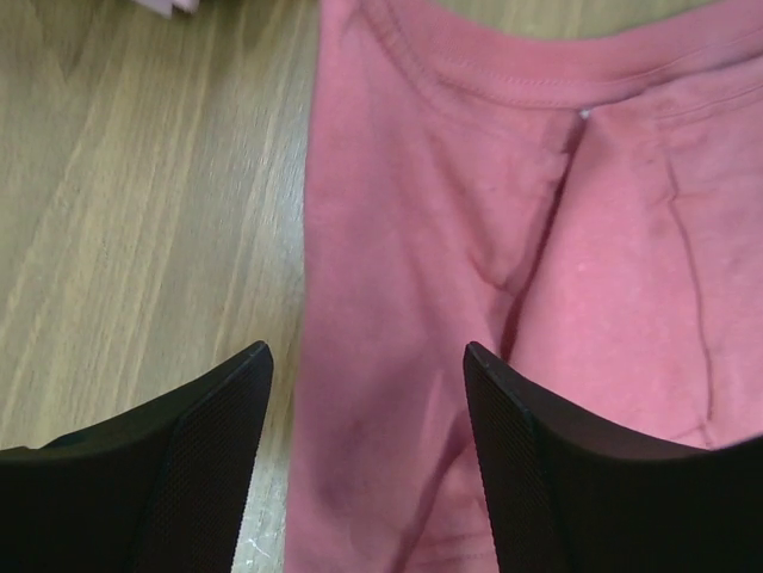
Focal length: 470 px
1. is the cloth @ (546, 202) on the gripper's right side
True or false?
true
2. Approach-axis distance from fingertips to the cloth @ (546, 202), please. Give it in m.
0.055
